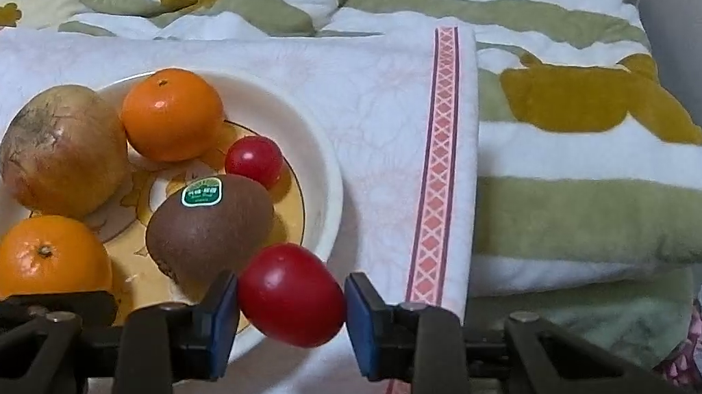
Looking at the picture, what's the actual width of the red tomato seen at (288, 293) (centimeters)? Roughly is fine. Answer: 3 centimeters.
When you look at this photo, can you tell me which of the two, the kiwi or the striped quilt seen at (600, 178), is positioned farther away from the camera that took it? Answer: The striped quilt.
